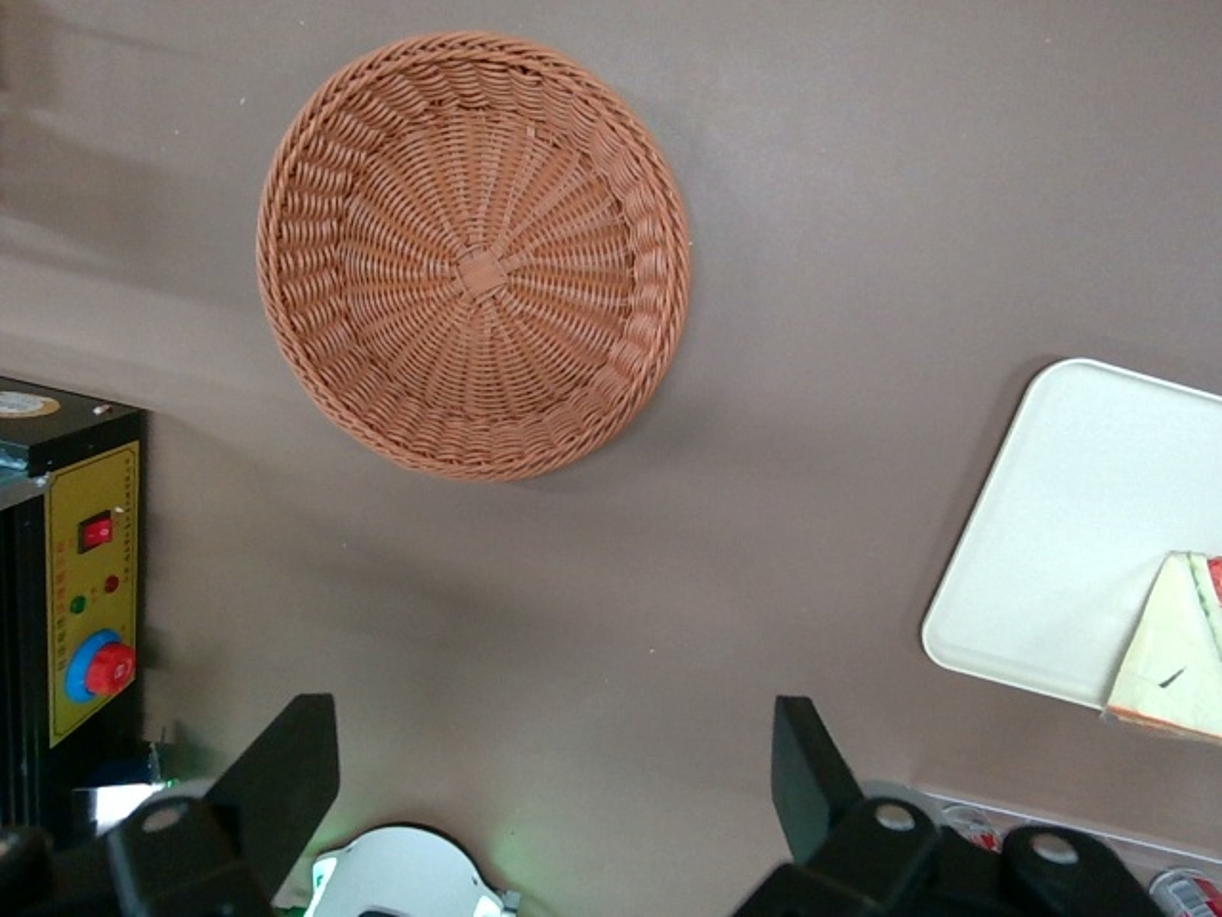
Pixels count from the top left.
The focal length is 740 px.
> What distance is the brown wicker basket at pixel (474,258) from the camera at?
roughly 53.3 centimeters
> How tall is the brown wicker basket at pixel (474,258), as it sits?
roughly 5.2 centimeters
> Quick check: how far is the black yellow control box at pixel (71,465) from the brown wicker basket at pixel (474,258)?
roughly 31.7 centimeters
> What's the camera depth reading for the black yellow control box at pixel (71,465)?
roughly 51.5 centimeters
